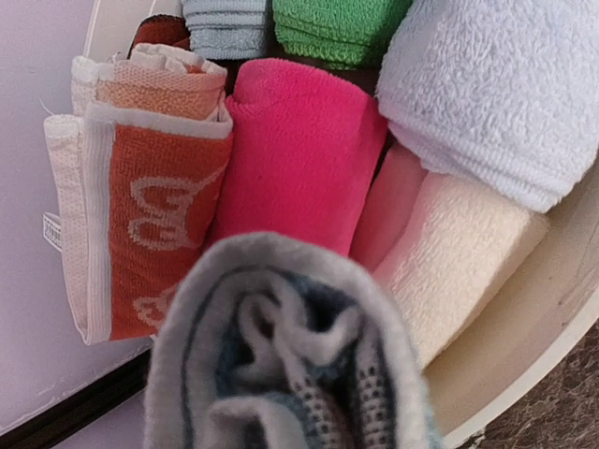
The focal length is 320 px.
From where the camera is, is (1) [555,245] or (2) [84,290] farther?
(2) [84,290]

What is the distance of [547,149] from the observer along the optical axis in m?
0.06

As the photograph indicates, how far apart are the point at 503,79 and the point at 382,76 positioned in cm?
4.9

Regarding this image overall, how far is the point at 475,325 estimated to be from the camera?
112 mm

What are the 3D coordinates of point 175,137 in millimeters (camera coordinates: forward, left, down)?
(101, 39, -30)

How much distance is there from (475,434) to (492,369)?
0.14 m

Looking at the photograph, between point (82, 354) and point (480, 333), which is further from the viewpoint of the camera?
point (82, 354)

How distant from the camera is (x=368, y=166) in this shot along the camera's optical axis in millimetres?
126

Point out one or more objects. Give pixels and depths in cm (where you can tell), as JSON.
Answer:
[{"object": "rolled grey-blue towel", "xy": [290, 355]}, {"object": "pink roll", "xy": [300, 151], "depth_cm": 11.3}]

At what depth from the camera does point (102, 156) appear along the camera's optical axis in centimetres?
10.1

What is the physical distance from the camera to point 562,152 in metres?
0.06

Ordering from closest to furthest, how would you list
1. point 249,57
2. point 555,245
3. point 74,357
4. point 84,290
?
point 555,245
point 84,290
point 249,57
point 74,357

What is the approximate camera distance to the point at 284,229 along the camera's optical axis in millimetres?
126

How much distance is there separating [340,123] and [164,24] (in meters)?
0.12

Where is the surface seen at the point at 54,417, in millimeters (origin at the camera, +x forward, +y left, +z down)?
(245, 265, 214)

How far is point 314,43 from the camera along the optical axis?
0.375 ft

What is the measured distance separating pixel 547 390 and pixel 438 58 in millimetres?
203

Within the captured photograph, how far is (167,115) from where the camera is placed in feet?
0.32
